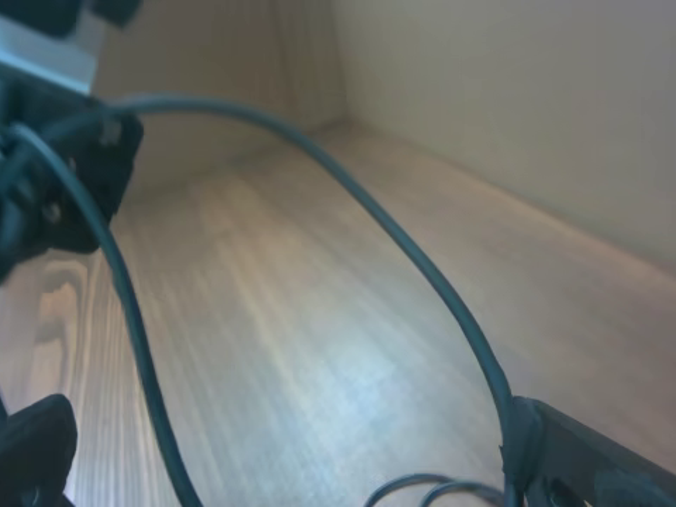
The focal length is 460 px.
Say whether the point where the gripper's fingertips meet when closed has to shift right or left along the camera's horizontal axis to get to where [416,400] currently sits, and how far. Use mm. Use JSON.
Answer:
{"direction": "right", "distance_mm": 76}

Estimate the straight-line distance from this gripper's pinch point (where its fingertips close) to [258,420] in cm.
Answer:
35.2

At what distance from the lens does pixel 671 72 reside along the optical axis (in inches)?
15.70

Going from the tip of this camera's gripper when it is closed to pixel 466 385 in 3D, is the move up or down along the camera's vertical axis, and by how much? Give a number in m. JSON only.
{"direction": "down", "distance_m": 0.081}

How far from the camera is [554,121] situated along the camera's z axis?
526 millimetres

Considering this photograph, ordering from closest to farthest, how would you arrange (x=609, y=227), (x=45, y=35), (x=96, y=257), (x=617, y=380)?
(x=45, y=35) → (x=617, y=380) → (x=609, y=227) → (x=96, y=257)

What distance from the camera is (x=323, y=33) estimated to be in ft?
2.85

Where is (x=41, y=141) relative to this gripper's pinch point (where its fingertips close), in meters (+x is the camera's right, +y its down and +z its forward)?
(-0.091, -0.072, 0.050)

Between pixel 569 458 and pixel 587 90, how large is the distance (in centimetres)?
48.7

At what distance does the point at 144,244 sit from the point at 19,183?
609 millimetres

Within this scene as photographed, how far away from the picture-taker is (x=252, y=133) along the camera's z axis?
2.948 ft

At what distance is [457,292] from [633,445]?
20.1cm

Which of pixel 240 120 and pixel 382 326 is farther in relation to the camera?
pixel 240 120

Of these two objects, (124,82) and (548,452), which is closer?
(548,452)

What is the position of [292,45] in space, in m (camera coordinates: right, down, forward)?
(-0.088, -0.393, 0.855)

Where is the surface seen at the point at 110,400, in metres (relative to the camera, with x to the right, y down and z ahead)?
(-0.243, 0.157, 0.466)

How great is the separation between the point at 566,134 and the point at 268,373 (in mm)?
410

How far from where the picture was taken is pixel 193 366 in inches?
19.04

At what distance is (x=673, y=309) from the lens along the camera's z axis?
436mm

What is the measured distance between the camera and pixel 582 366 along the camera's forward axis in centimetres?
40.6

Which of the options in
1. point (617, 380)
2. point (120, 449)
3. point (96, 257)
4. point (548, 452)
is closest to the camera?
point (548, 452)

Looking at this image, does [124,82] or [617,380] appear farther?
[124,82]

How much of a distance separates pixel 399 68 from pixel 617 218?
39.7 centimetres

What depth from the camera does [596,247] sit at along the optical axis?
518 millimetres

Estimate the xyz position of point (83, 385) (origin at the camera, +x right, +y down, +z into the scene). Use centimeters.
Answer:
(-28.8, 15.0, 49.2)

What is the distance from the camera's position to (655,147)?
439 millimetres

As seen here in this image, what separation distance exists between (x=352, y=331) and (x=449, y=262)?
14.6 centimetres
